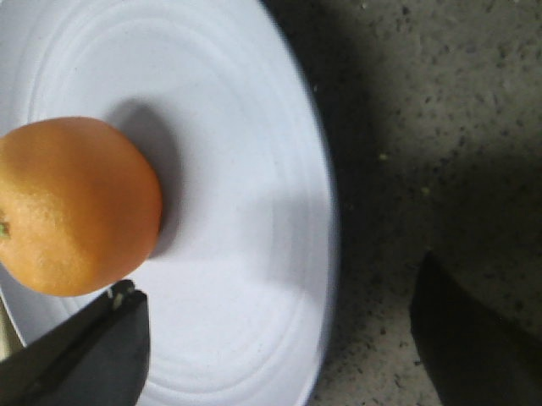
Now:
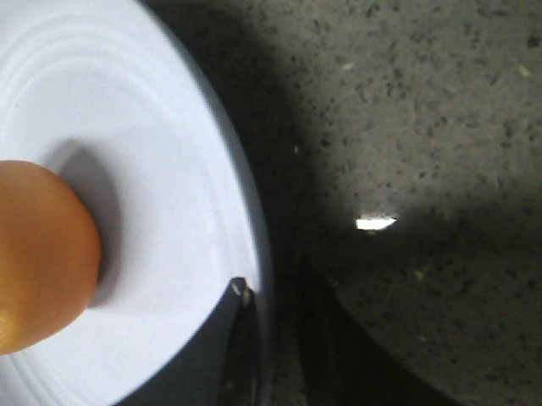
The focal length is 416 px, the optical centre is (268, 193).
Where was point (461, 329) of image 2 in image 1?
[463, 234]
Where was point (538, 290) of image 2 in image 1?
[531, 192]
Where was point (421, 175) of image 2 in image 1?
[427, 100]
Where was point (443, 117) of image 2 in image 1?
[445, 46]
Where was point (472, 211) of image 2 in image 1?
[472, 128]
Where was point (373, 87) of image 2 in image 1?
[383, 24]
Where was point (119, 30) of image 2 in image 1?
out of view
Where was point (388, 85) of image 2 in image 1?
[396, 20]
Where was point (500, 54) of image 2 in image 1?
out of view
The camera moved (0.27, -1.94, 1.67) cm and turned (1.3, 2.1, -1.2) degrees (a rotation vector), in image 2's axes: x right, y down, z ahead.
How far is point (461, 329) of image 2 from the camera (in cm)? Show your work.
Same point in image 1: (463, 234)
Lens distortion: small
Without the rotation = (463, 234) rotated by (-1.3, -2.1, 1.2) degrees = (444, 247)
Disparity in y = 247 − 329 = -82 px
Pixels from centre = 247 − 193 = 54 px
Depth = (focal length × move down − pixels from centre × move ahead) ÷ disparity = (416 × (-1.94) − 54 × 1.67) ÷ (-82) = (-807.04 − 90.18) ÷ (-82) = -897.22 ÷ (-82) = 10.9 cm
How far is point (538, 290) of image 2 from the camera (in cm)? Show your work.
Same point in image 1: (531, 192)
Lens distortion: small
Without the rotation = (531, 192) rotated by (-1.3, -2.1, 1.2) degrees = (510, 207)
Disparity in y = 207 − 290 = -83 px
Pixels from centre = 207 − 193 = 14 px
Depth = (focal length × move down − pixels from centre × move ahead) ÷ disparity = (416 × (-1.94) − 14 × 1.67) ÷ (-83) = (-807.04 − 23.38) ÷ (-83) = -830.42 ÷ (-83) = 10.0 cm
